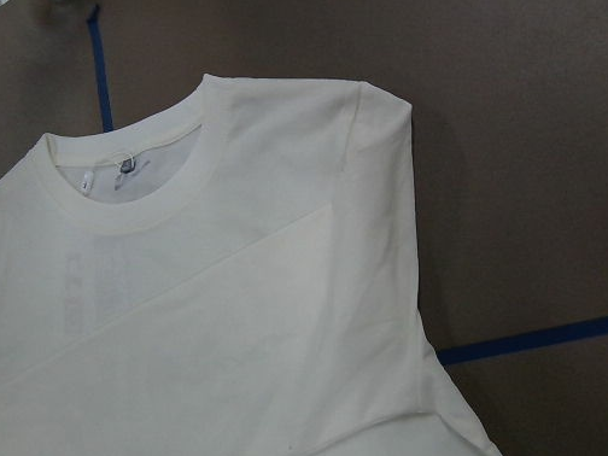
When you look at this picture and think about how far things are from the camera, which would you say is nearer, pixel (12,292) or pixel (247,445)?
(A) pixel (247,445)
(B) pixel (12,292)

(A)

If you stretched a string from pixel (408,303) straight to pixel (12,292), how long would it be?
(A) 16.2cm
(B) 35.1cm

(B)

How far apart, point to point, are pixel (384,198) and pixel (518,10)?
(A) 15.3cm
(B) 28.1cm

(A)

